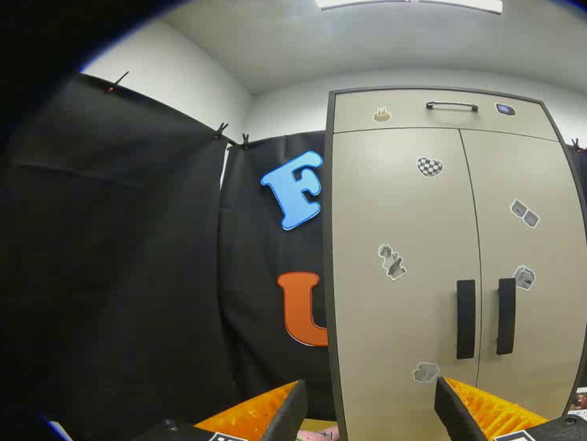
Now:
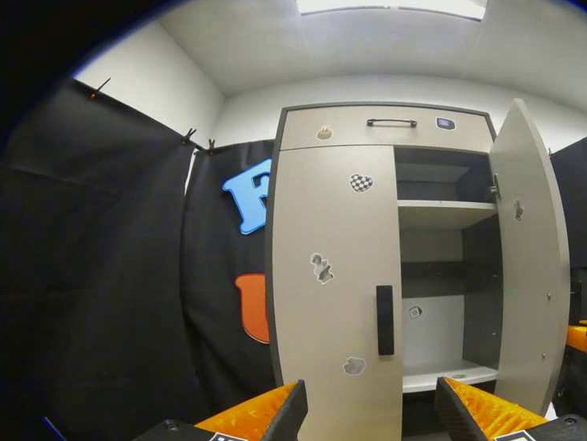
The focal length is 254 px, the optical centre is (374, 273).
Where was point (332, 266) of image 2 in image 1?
[404, 259]
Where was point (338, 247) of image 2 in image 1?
[410, 237]
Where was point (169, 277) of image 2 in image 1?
[205, 276]
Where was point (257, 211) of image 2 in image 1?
[299, 205]
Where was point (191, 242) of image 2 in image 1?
[228, 239]
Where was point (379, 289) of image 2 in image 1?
[460, 284]
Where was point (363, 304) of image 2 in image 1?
[441, 301]
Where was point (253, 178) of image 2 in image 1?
[293, 172]
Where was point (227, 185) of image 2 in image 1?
[265, 180]
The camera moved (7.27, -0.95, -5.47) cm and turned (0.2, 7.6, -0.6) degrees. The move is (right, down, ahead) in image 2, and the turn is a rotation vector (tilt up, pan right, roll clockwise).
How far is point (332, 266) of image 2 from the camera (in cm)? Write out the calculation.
Same point in image 1: (404, 259)
Lens distortion: small
Without the rotation = (404, 259) rotated by (-0.2, -7.6, 0.6) degrees = (370, 260)
Parallax in x = 370 − 332 = 38 px
Pixels from centre = 370 − 374 = -4 px
Depth = (focal length × move right − pixels from centre × move ahead) / parallax = (254 × 7.27 − (-4) × (-5.47)) / 38 = (1846.58 − 21.88) / 38 = 1824.7 / 38 = 48.0 cm
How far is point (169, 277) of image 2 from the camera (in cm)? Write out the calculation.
Same point in image 1: (205, 276)
Lens distortion: too large to triangulate
Estimated depth ≈ 73.7 cm
